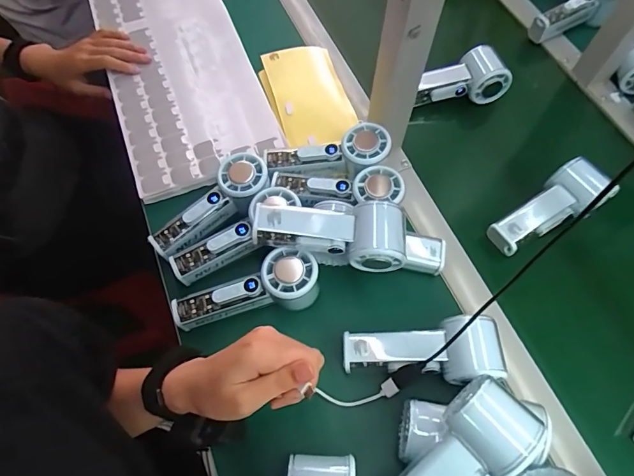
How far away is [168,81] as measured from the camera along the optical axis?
608mm

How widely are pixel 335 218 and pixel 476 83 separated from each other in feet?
1.054

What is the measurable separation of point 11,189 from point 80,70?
0.202 metres

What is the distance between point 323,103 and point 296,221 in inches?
10.43

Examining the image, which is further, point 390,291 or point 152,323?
point 152,323

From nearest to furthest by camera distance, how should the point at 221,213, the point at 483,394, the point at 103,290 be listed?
the point at 483,394 → the point at 221,213 → the point at 103,290

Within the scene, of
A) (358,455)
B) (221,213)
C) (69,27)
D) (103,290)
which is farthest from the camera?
(69,27)

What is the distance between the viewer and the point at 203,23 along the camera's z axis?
0.655 m

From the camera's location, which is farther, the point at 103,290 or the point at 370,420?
the point at 103,290

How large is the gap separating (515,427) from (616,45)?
1.769ft

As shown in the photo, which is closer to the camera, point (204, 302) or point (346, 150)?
point (204, 302)

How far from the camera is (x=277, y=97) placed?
60.6 centimetres

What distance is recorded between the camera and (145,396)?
0.349m

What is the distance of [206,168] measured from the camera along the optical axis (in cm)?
53.9

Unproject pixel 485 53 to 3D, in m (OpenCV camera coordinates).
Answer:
(0.237, -0.259, 0.596)

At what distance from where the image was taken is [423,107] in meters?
0.612

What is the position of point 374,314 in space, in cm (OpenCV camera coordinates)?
(6.6, 8.9, 49.3)

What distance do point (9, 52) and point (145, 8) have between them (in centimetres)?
21.4

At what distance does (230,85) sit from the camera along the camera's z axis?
1.937 feet

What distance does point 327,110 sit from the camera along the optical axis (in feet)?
2.002

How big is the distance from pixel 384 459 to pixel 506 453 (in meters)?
0.138

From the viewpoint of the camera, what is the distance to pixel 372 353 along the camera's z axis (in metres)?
0.418

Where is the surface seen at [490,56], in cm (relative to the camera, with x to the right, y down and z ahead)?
(24.5, -25.6, 59.8)
